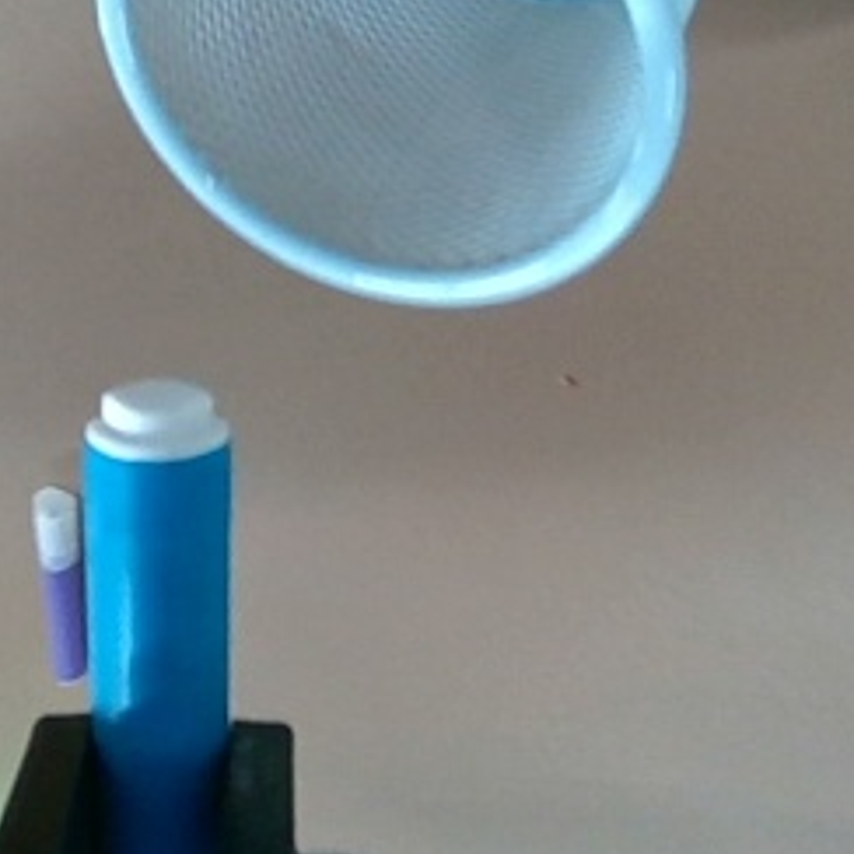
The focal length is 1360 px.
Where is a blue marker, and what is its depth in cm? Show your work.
Position in the image: (155, 463)
Edge pixels: (99, 763), (222, 763)
Span in pixels = 222 − 99 = 123 px
True span ≈ 1.3 cm
Distance = focal length × true span / span in pixels = 1360 × 1.3 / 123 = 14.4 cm
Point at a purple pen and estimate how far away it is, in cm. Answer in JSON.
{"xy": [54, 505], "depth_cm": 51.1}
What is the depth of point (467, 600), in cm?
44.6
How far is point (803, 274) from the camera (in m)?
0.305
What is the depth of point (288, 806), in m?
0.139
